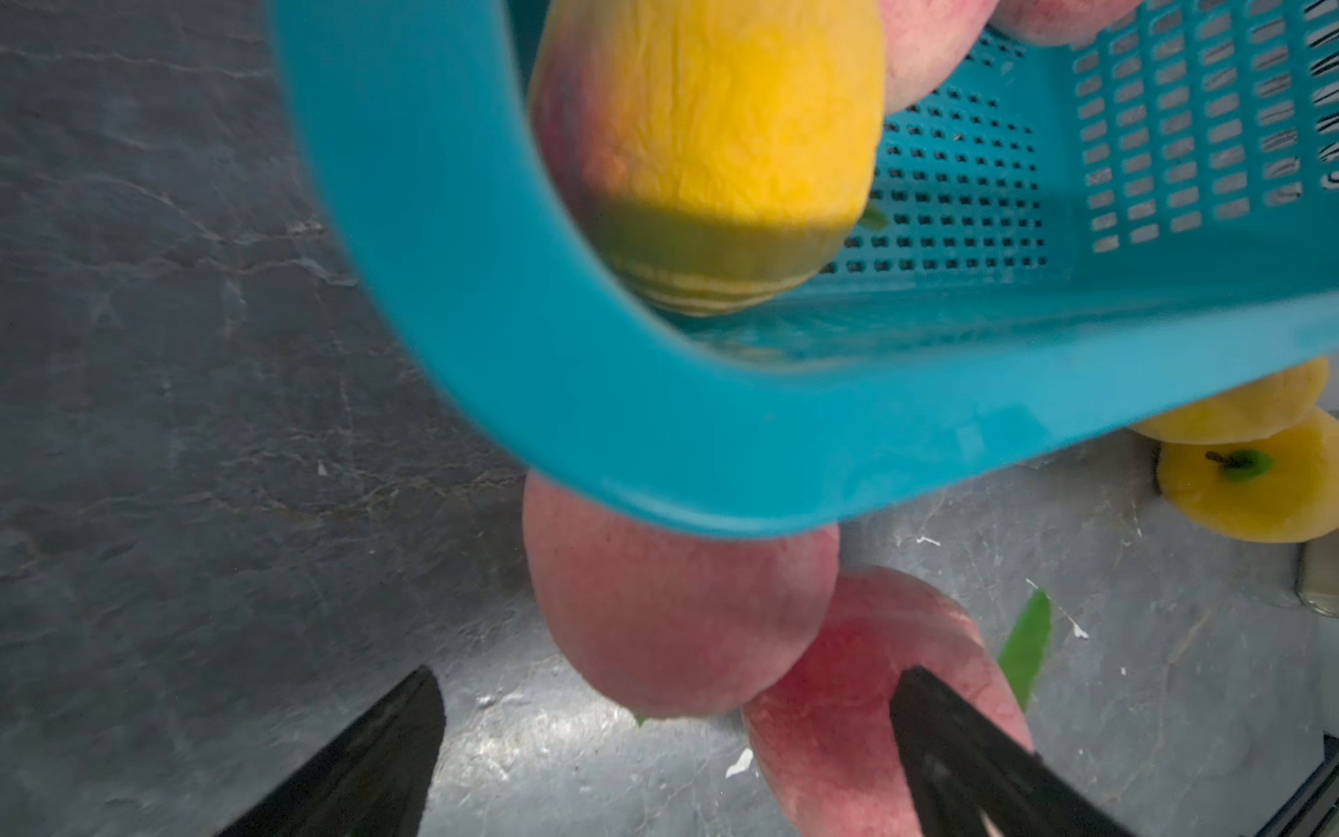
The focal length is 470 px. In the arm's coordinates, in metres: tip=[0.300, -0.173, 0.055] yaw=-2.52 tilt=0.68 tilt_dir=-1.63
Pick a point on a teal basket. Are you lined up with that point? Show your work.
Teal basket: pixel (1099, 268)
Where the gripper would land, going straight down: (665, 687)
Error right in the image ≈ 0.259 m
Error up in the image ≈ 0.128 m
Image right, in the arm's axes = (cos(yaw), sin(yaw)) = (cos(-2.52), sin(-2.52)) = (-0.813, -0.582)
Image up, in the arm's axes = (-sin(yaw), cos(yaw)) = (0.582, -0.813)
Move = error right · image right + error up · image up = 0.259 · (-0.813, -0.582) + 0.128 · (0.582, -0.813) = (-0.136, -0.255) m
New position = tip + move = (0.300, -0.173) + (-0.136, -0.255) = (0.164, -0.428) m
Distance to move = √((-0.136)² + (-0.255)²) = 0.289 m
Lined up (within 0.02 m)? 0.289 ≥ 0.02, so no
